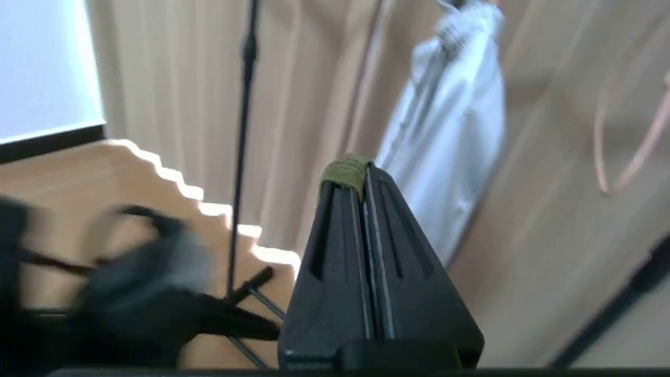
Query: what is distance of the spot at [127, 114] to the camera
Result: 51.8 in.
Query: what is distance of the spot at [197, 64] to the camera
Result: 40.2 in.
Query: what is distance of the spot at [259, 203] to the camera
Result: 47.0 in.
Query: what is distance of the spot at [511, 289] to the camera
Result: 33.8 in.
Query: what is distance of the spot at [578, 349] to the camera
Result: 18.5 in.
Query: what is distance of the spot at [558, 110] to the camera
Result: 25.2 in.
